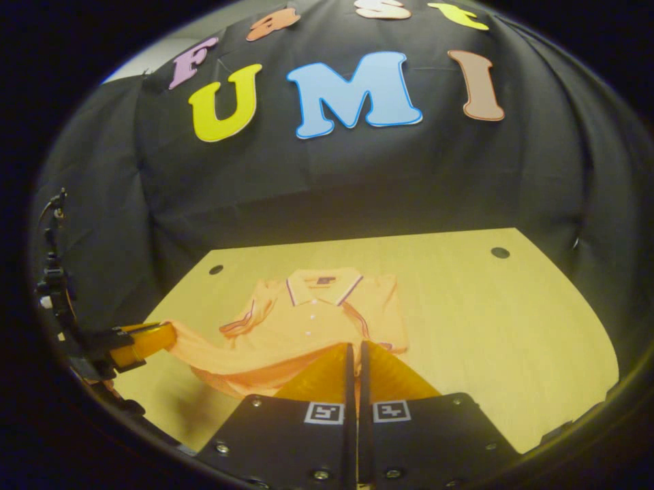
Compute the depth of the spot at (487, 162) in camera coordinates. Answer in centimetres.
44.8 centimetres
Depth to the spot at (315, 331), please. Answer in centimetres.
35.7 centimetres
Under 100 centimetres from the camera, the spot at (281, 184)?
Yes
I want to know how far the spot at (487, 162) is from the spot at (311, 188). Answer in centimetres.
51.6 centimetres
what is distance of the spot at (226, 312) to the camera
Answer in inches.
17.4 inches
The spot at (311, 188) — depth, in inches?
23.5 inches
